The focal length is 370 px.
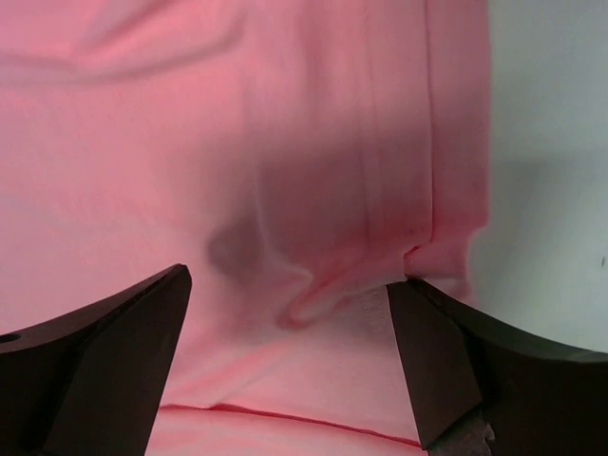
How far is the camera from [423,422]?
11.0 cm

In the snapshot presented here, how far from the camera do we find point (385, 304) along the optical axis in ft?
0.494

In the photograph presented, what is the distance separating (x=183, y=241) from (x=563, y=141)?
142 millimetres

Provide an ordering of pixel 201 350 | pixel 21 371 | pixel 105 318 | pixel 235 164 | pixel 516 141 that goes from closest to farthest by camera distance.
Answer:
pixel 21 371, pixel 105 318, pixel 516 141, pixel 235 164, pixel 201 350

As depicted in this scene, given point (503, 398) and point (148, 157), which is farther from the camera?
point (148, 157)

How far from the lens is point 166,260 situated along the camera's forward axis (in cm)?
16.8

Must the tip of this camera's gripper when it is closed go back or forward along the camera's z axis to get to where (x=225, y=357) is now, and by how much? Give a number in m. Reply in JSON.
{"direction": "forward", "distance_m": 0.027}

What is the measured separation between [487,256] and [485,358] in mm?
71

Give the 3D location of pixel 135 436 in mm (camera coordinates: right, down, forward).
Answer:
(-48, 57, 104)

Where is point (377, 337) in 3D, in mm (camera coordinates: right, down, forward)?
(32, 45, 160)

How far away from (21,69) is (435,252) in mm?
165

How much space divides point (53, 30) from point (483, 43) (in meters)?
0.137

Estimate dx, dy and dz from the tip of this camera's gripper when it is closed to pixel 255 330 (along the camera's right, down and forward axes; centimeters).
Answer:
(-1.6, 2.7, 1.7)

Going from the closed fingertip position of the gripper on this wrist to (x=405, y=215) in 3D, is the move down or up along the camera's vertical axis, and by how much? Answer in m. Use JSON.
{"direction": "up", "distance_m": 0.023}

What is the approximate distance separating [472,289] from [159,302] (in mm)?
114

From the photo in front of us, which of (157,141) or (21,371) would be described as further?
(157,141)

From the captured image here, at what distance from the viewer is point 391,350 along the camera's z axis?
0.531ft

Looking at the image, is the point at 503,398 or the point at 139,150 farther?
the point at 139,150

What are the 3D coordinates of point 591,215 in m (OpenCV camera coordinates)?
(0.093, -0.006, 0.119)

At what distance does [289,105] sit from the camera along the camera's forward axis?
0.121m

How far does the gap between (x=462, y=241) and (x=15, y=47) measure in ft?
0.566

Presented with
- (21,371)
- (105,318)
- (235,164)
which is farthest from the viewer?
(235,164)

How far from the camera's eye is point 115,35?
4.74 inches

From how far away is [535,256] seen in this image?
0.131 meters

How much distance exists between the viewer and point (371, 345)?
16.2cm

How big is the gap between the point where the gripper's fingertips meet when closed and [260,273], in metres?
0.012

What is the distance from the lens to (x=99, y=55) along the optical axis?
126 millimetres
